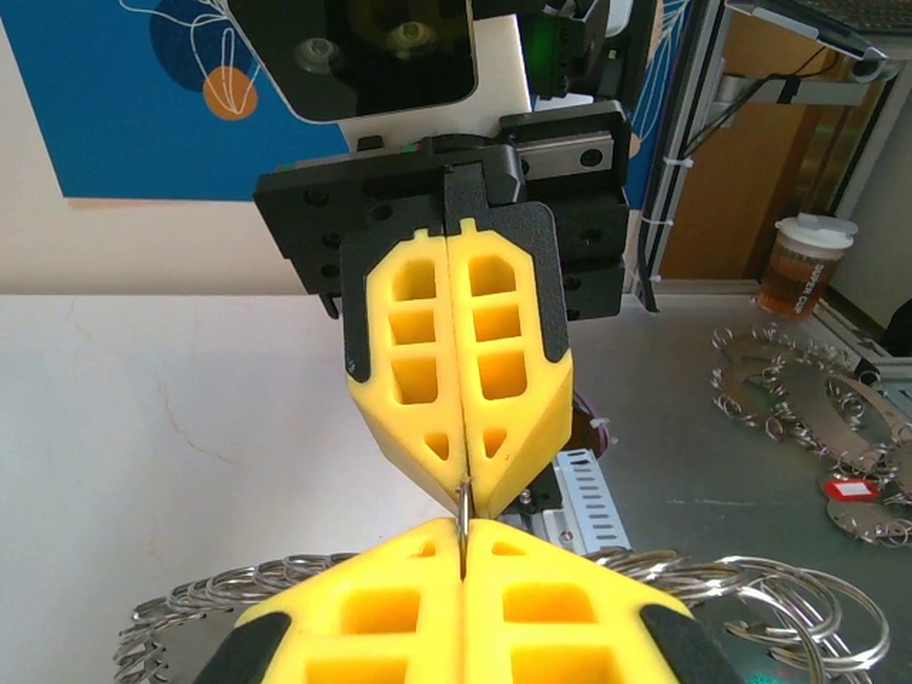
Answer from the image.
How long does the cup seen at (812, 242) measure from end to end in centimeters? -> Approximately 14.5 centimetres
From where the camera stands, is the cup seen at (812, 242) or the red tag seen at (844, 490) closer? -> The red tag
